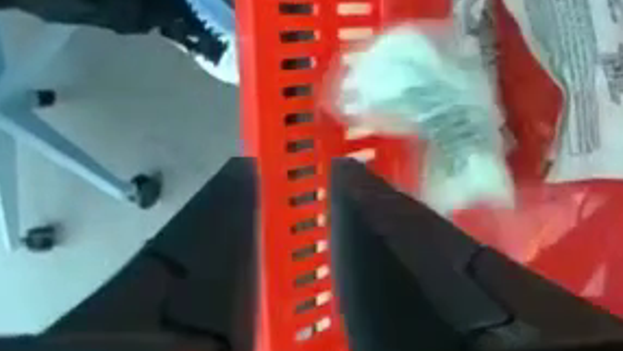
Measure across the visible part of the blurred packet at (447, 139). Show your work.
Actual size ≈ 5.6 cm
Endpoints: (372, 40), (500, 208)
Apparent size = √((500 − 372)² + (208 − 40)²) = 211 px
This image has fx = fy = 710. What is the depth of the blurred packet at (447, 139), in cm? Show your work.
Distance = focal length × actual size ÷ apparent size = 710 × 5.6 ÷ 211 = 18.8 cm
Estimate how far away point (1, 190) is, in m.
1.527
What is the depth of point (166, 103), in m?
1.318
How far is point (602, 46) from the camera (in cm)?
16.8
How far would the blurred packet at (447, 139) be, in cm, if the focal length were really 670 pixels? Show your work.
Distance = focal length × actual size ÷ apparent size = 670 × 5.6 ÷ 211 = 17.8 cm
